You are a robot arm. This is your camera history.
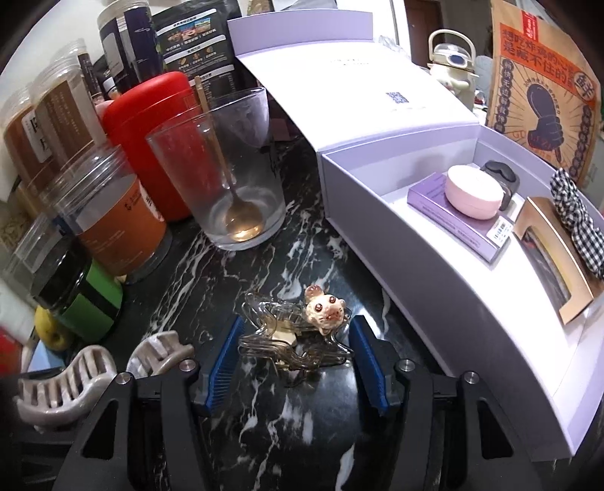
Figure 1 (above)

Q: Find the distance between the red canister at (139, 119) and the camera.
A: Approx. 0.140 metres
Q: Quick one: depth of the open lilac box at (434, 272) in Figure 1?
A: Approx. 0.083 metres
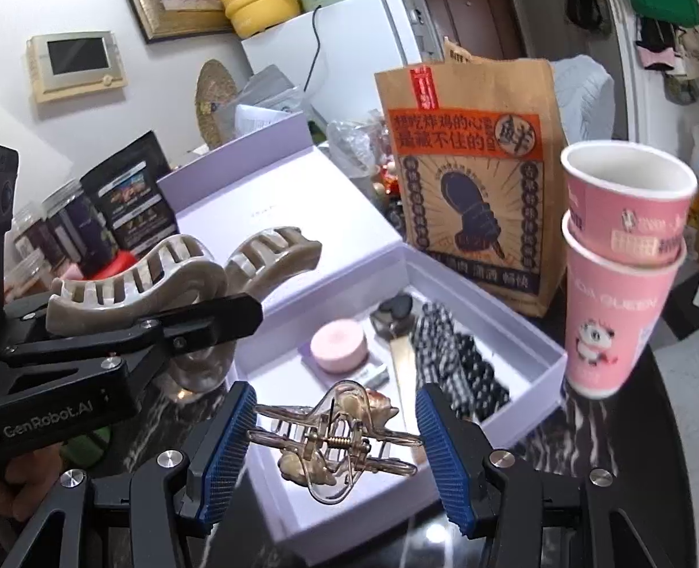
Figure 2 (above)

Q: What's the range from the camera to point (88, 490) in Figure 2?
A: Approx. 0.054 metres
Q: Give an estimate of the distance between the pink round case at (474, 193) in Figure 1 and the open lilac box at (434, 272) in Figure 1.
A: Approx. 0.092 metres
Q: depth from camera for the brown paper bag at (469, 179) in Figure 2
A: Approx. 0.280 metres
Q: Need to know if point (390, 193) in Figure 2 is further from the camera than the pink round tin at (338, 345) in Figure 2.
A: Yes
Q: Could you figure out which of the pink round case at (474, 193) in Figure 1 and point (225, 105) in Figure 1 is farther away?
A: The pink round case at (474, 193) in Figure 1
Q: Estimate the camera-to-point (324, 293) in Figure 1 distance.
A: Approx. 0.144 metres
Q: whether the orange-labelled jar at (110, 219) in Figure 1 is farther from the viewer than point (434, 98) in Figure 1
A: No
